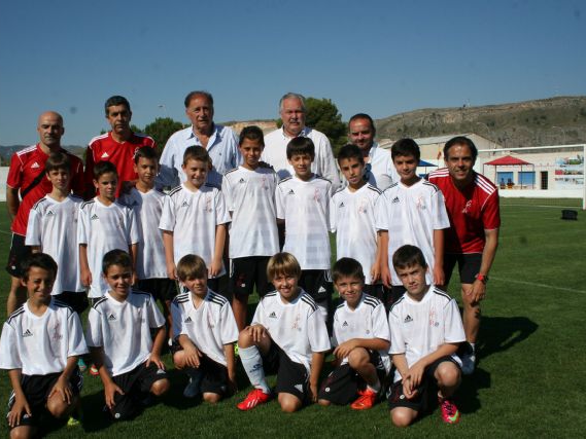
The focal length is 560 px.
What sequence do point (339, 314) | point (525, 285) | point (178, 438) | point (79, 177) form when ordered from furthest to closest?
point (525, 285), point (79, 177), point (339, 314), point (178, 438)

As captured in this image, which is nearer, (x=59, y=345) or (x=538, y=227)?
(x=59, y=345)

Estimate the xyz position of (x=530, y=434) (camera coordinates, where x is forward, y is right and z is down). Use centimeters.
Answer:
(348, 146, 132)

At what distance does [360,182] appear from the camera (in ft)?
16.3

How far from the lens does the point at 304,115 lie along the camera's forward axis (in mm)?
5574

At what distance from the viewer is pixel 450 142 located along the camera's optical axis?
15.9 ft

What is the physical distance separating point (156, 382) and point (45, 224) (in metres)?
1.79

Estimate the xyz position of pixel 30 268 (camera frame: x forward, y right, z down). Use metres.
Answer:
(3.75, -1.77, 0.33)

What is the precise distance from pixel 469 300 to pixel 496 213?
81cm

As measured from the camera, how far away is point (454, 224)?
16.6 ft

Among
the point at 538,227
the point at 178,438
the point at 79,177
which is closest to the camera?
the point at 178,438

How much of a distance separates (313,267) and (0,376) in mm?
2800

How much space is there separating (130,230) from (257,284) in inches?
47.6

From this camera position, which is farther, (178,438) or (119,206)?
(119,206)

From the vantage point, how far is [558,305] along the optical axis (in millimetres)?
6993

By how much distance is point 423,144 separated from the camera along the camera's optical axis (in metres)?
63.0

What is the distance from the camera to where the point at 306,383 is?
13.4 feet

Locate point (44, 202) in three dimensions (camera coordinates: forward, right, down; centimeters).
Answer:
(477, -212, -15)

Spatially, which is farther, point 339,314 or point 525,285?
point 525,285

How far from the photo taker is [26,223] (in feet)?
16.5

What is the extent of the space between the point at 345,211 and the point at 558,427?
2.28 m

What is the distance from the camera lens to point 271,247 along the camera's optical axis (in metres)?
4.92

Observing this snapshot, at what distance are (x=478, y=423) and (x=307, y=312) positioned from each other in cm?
137
